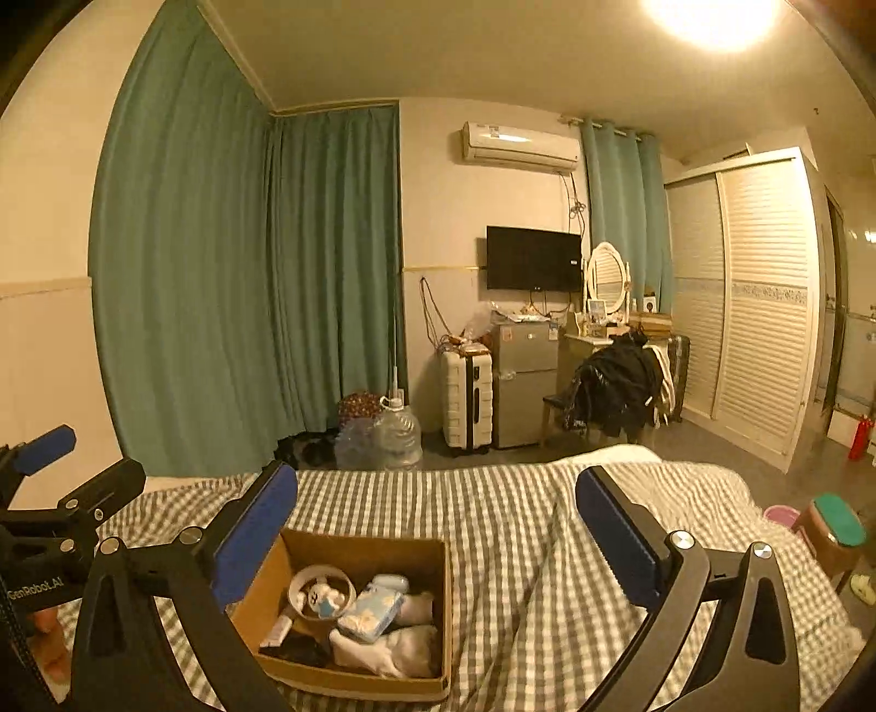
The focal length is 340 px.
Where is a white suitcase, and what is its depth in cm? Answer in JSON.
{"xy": [466, 377], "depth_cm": 194.5}
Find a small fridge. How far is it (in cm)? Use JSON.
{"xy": [524, 349], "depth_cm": 200.4}
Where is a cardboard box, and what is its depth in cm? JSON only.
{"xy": [424, 560], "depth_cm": 37.0}
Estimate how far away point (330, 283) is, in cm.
220.6
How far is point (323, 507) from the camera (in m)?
0.537
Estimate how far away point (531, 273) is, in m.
2.253
